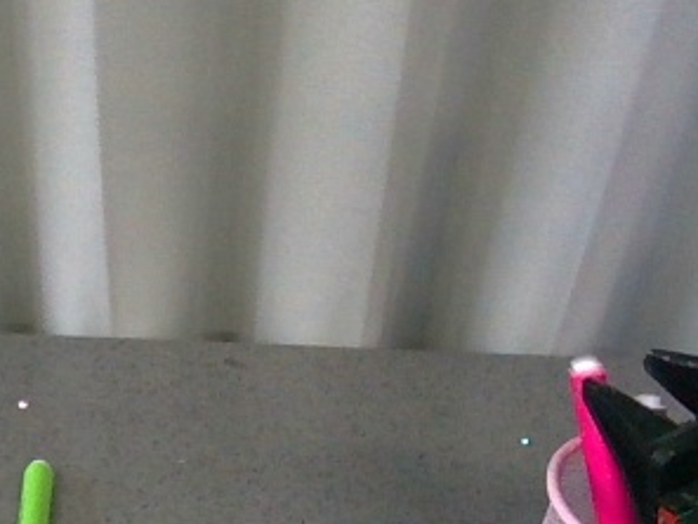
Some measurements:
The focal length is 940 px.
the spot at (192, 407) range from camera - 58.1 centimeters
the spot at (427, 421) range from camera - 59.9 centimeters
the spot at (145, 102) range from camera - 56.2 centimeters
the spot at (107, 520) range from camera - 48.0 centimeters
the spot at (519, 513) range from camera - 53.2 centimeters
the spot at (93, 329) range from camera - 63.7 centimeters
